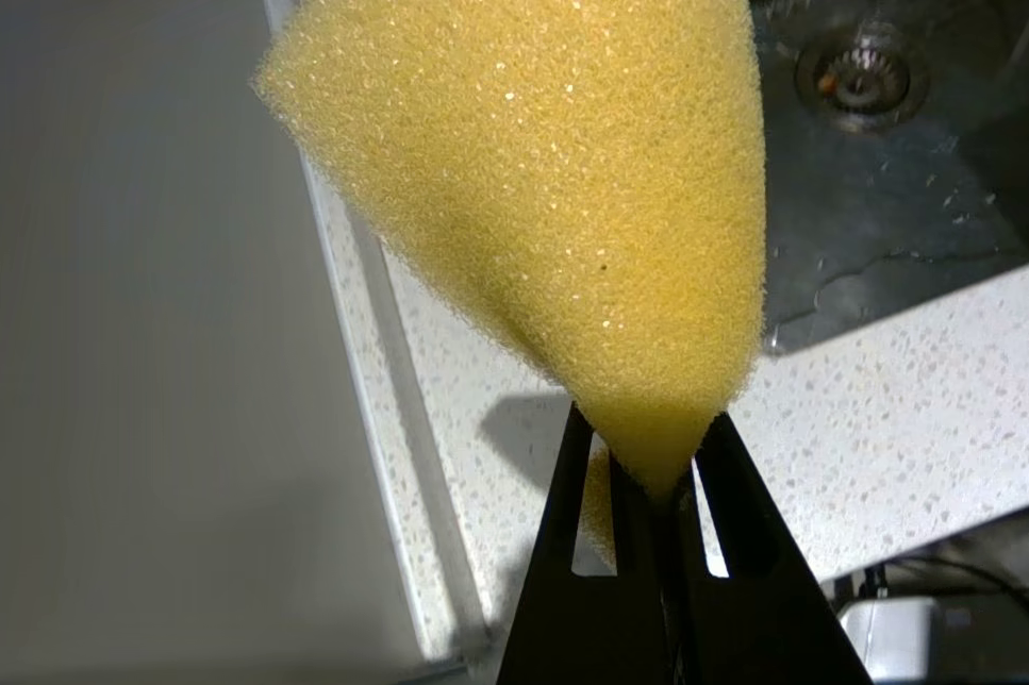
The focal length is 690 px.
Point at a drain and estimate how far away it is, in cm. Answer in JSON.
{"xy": [862, 70], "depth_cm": 63.7}
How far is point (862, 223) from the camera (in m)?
0.590
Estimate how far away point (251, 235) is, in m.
0.365
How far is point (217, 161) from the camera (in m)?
0.364
